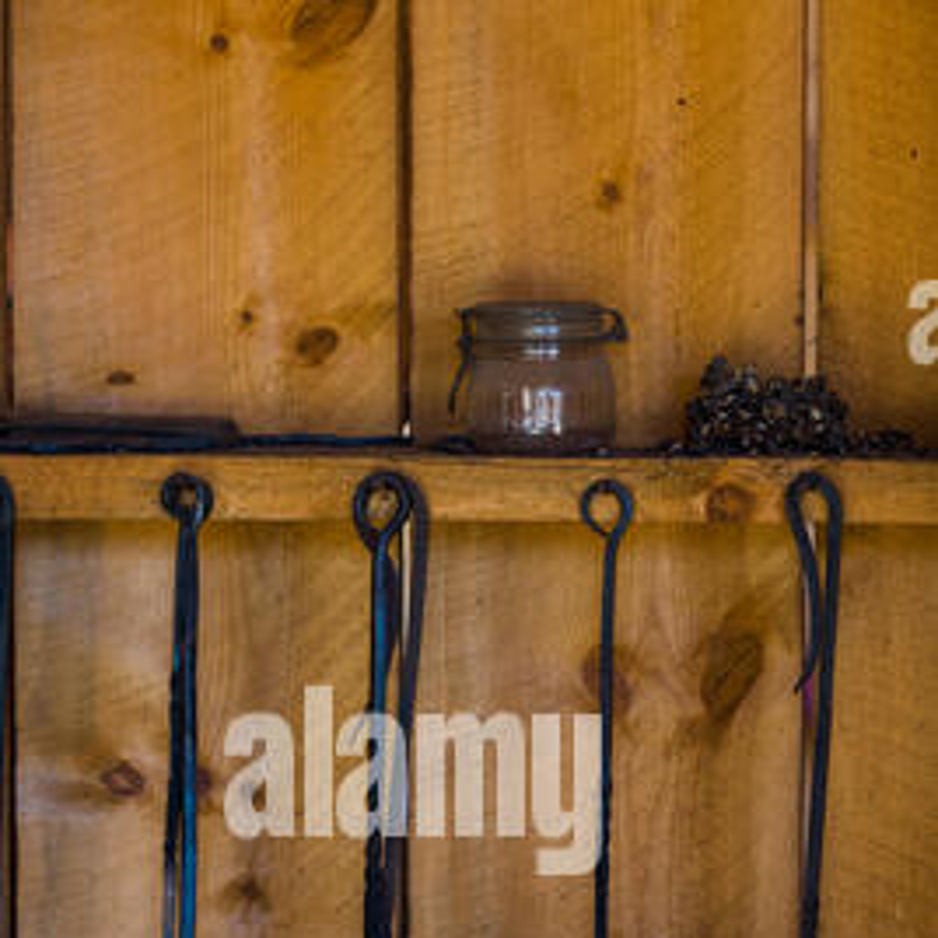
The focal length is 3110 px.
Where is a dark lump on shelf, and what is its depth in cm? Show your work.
Position in the image: (778, 418)
Endpoints: (691, 404), (911, 439)
Size in pixels = sqrt((911 - 691)^2 + (439 - 404)^2) = 223 px
True size: about 13.5 cm
Distance from the camera = focal length * true size / size in pixels = 3110 * 13.5 / 223 = 188.3 cm
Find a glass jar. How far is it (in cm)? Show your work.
Position in the image: (537, 376)
Endpoints: (449, 397), (624, 337)
Size in pixels = sqrt((624 - 449)^2 + (397 - 337)^2) = 185 px
True size: about 11.1 cm
Distance from the camera = focal length * true size / size in pixels = 3110 * 11.1 / 185 = 186.6 cm
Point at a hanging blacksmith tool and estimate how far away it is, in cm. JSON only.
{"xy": [820, 803], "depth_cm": 189.6}
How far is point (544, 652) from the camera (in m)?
1.954
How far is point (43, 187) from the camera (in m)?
1.933
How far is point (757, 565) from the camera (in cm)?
194.9
